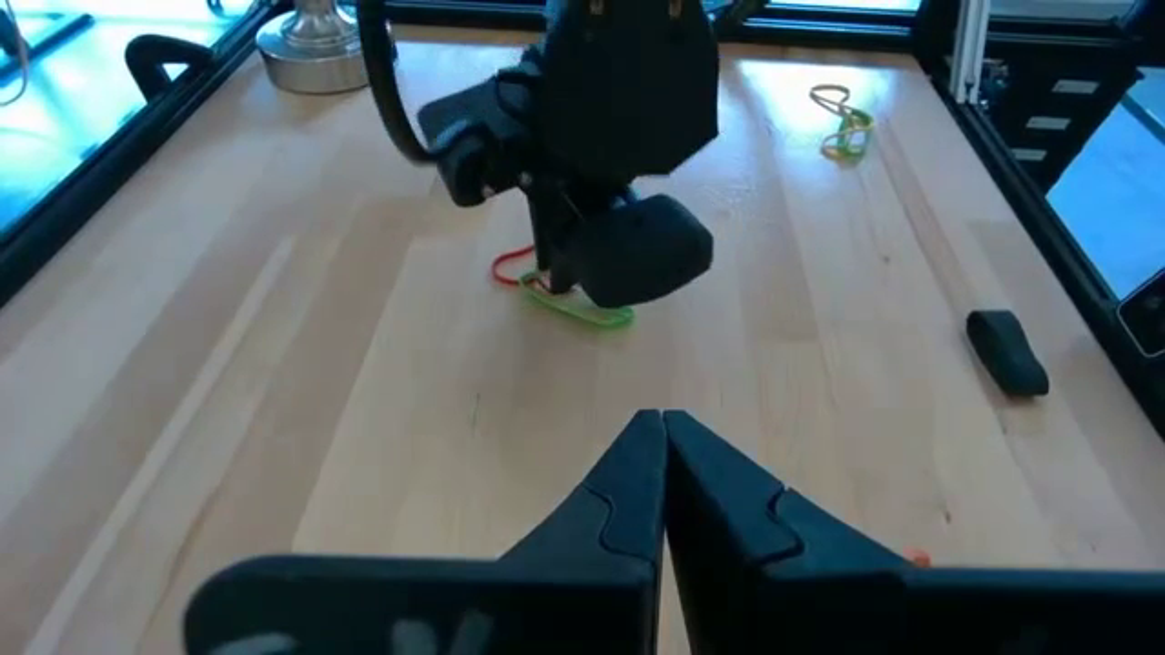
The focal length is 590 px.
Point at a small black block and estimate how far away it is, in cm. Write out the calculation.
Position in the image: (996, 335)
Edge pixels: (983, 312), (1028, 395)
Span in pixels = √((1028 - 983)² + (395 - 312)²) = 94 px
True span ≈ 5.8 cm
Distance from the camera = focal length × true span / span in pixels = 590 × 5.8 / 94 = 36.4 cm
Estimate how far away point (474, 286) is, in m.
0.40
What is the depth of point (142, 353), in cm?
35.4
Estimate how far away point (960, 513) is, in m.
0.30
